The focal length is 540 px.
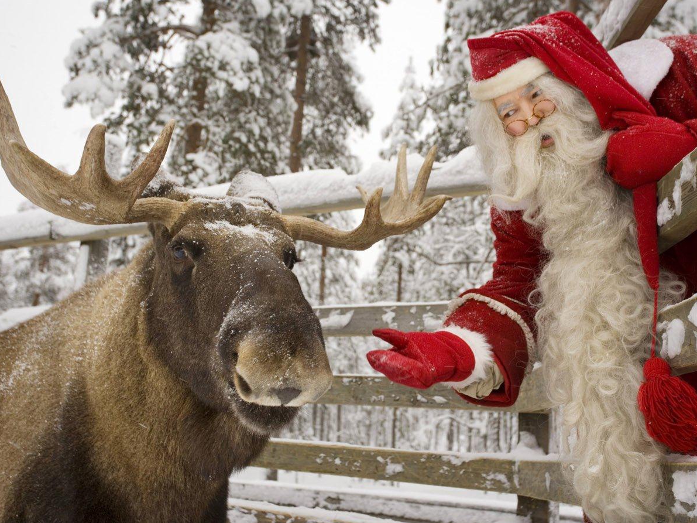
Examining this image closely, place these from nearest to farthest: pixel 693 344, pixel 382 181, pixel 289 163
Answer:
pixel 693 344 < pixel 382 181 < pixel 289 163

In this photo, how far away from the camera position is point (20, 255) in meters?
18.3

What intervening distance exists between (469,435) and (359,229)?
64.9 ft

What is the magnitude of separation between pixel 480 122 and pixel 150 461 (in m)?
2.06

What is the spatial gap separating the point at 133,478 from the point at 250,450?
488 mm

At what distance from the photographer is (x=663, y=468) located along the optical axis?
1.46 meters

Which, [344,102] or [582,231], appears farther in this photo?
[344,102]

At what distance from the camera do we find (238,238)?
234 centimetres

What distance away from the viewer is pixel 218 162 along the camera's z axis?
8503 mm

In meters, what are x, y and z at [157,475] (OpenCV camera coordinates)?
(-0.81, 0.91, 2.31)

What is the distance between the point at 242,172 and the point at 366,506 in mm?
2285

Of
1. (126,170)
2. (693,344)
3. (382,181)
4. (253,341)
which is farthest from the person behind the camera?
(126,170)

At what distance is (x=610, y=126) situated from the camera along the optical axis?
1.81 meters

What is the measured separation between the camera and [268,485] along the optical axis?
12.9ft

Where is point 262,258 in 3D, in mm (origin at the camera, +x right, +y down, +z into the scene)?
(-350, -11, 2212)

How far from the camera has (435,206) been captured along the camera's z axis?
2.81 meters

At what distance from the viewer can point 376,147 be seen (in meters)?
13.9

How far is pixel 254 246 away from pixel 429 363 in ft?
3.14

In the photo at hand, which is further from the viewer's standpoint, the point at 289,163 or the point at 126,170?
the point at 289,163

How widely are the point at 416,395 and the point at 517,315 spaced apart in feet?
4.43

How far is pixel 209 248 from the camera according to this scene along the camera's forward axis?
232cm

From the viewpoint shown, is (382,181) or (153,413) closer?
(153,413)

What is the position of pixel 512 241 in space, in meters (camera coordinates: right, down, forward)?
(0.70, -0.09, 2.27)
